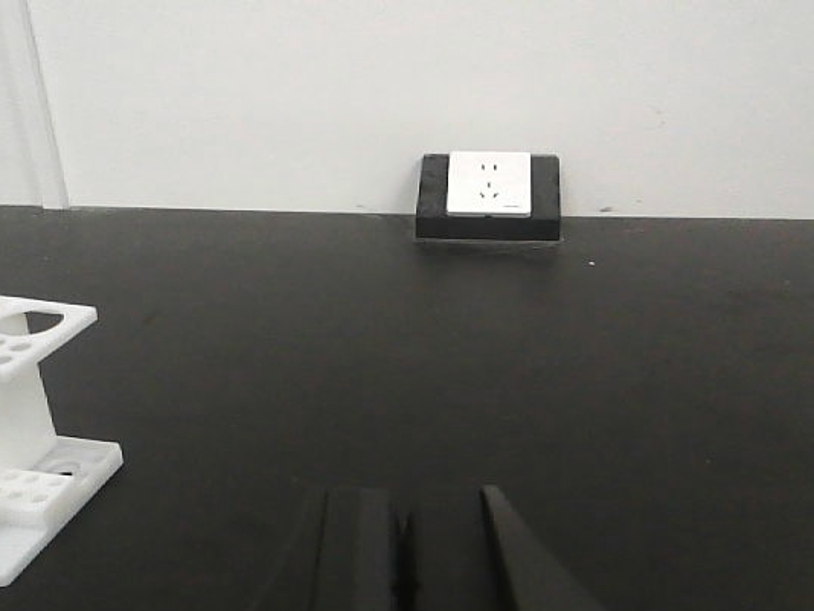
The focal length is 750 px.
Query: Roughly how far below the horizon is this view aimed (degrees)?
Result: 23 degrees
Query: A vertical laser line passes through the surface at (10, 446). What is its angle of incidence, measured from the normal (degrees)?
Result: 85 degrees
